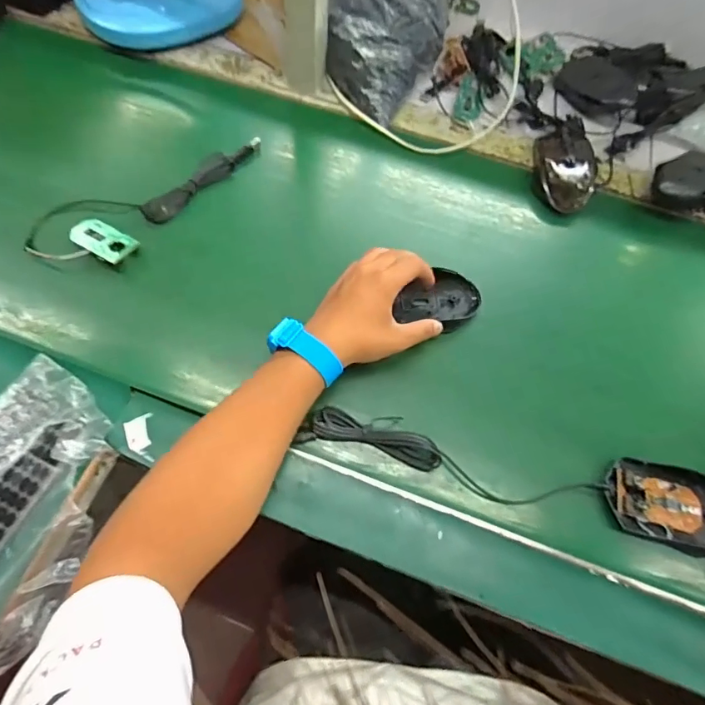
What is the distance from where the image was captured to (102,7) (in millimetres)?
559

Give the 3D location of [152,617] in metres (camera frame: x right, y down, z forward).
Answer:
(-0.119, 0.154, 0.293)

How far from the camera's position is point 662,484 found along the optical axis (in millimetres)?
420

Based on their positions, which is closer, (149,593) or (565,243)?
(149,593)

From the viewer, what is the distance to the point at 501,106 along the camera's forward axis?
1.945ft

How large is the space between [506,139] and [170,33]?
1.523 feet

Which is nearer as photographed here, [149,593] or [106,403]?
[149,593]

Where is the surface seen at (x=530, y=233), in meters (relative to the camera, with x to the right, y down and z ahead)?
(0.201, -0.137, 0.528)

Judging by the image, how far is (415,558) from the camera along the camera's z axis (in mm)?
390

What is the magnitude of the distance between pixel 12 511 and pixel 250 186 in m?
0.39

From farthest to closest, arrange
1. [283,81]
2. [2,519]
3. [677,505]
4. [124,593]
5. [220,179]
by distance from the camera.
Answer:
[283,81] → [220,179] → [677,505] → [2,519] → [124,593]

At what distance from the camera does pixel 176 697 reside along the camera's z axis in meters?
0.28

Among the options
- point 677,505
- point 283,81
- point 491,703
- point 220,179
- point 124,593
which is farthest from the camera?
point 283,81

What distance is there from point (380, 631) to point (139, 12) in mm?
801

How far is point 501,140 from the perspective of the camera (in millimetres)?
571

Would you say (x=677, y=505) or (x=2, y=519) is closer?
(x=2, y=519)

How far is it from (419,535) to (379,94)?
49.0 centimetres

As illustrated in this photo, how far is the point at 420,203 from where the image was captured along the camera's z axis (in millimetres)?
519

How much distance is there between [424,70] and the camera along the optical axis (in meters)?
0.58

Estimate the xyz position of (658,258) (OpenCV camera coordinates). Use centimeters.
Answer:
(38.0, -12.0, 58.8)

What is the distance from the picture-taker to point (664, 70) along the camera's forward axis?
59.8cm

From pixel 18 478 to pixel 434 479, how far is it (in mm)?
335

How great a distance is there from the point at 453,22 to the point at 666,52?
311 millimetres
